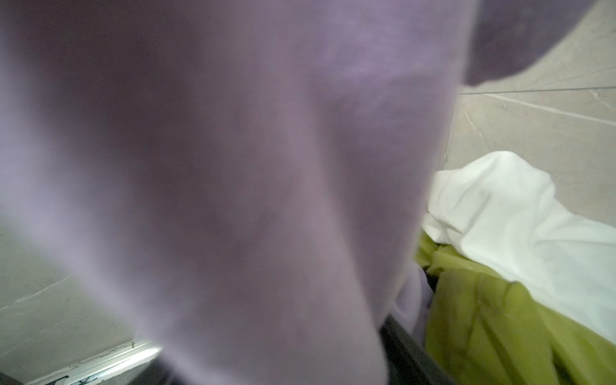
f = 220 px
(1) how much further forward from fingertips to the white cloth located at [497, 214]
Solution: Around 0.097 m forward.
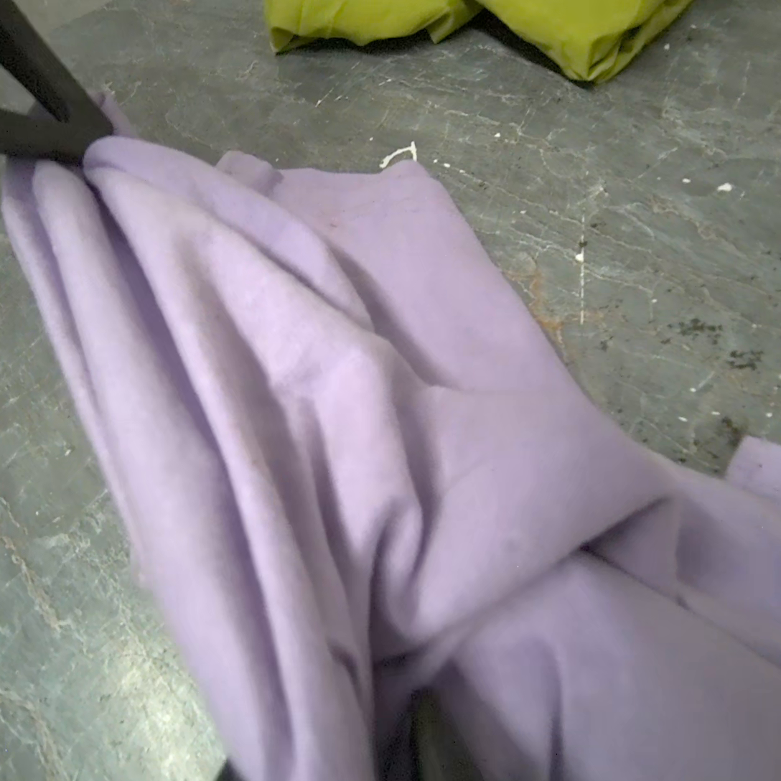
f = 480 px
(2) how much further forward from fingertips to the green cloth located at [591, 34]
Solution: Around 0.244 m forward.
